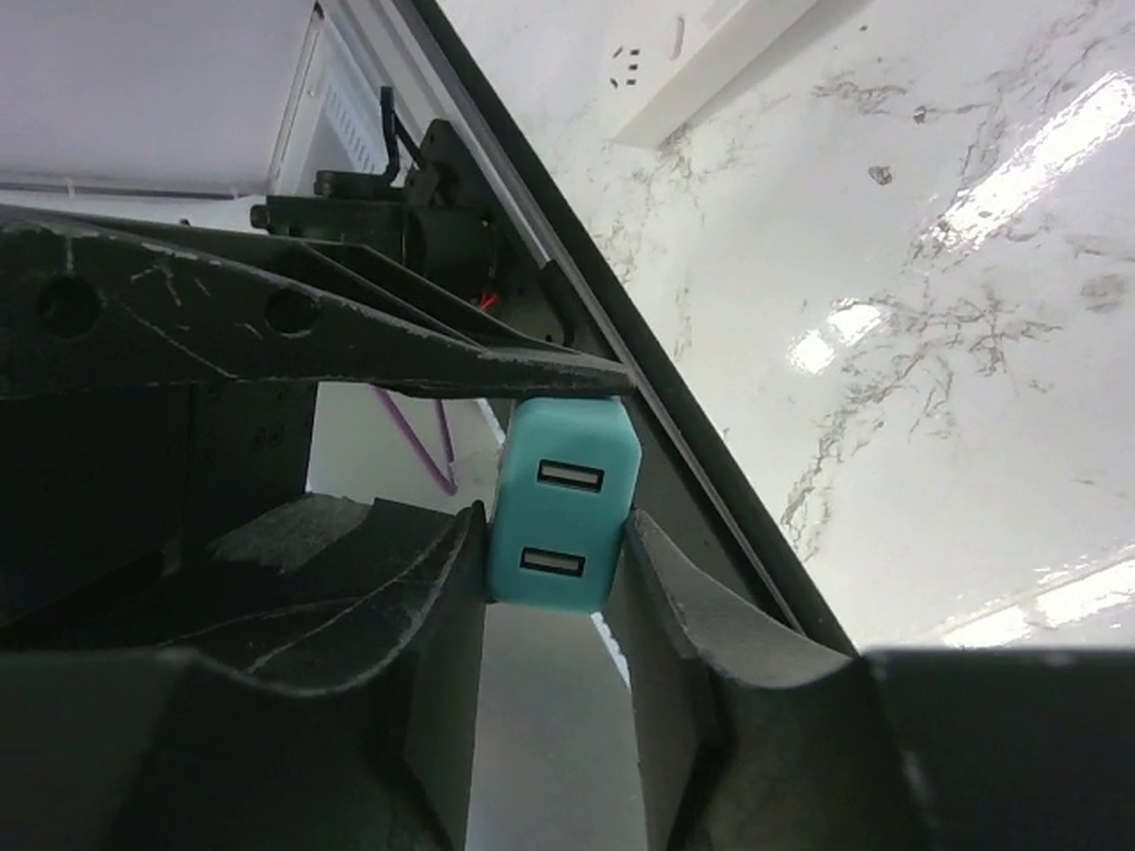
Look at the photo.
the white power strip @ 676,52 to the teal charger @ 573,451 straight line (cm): 24.0
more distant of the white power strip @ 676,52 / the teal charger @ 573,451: white power strip
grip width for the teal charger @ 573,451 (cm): 2.5
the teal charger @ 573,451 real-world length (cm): 4.2
